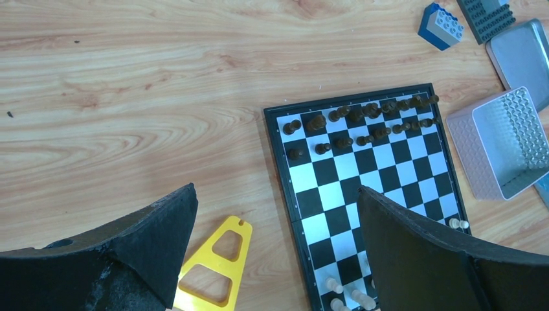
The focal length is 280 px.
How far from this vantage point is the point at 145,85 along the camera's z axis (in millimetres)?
355

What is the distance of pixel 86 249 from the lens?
2.60 inches

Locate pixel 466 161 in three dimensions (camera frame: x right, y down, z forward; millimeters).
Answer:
(340, 5, 505)

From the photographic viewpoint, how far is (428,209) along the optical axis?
0.455 m

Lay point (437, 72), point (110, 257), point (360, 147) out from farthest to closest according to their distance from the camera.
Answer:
point (437, 72) > point (360, 147) > point (110, 257)

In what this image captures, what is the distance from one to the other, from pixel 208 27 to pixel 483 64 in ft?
1.819

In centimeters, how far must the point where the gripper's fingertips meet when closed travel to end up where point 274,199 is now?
24.8

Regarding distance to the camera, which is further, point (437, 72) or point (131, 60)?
point (437, 72)

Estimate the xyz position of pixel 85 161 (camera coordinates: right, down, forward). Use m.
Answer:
(-0.227, 0.003, 0.324)

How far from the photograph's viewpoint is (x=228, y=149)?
14.98 inches

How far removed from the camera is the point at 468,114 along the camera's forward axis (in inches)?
18.74

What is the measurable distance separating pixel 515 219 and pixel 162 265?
68.5 centimetres

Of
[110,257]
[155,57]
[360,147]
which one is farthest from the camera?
[360,147]

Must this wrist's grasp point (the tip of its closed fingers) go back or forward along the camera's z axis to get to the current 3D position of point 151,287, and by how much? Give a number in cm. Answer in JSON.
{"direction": "back", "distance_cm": 5.3}

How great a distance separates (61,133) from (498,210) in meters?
0.724

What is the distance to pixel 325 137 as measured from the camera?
408 millimetres

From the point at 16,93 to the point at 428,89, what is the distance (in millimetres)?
583

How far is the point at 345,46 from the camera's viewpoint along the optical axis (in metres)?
0.463

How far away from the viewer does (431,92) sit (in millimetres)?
487

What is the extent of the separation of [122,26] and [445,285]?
423 millimetres

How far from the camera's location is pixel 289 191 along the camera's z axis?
38.0 cm

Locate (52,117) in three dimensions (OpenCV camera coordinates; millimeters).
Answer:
(-261, -47, 318)

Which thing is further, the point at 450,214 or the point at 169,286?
the point at 450,214

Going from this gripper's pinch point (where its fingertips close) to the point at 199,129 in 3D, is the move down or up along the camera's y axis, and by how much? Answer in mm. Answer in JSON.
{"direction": "up", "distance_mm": 55}

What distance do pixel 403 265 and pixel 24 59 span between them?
16.76 inches

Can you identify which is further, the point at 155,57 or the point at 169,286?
the point at 155,57

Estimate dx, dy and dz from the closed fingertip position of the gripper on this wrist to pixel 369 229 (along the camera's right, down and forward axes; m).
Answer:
(0.043, 0.016, -0.020)
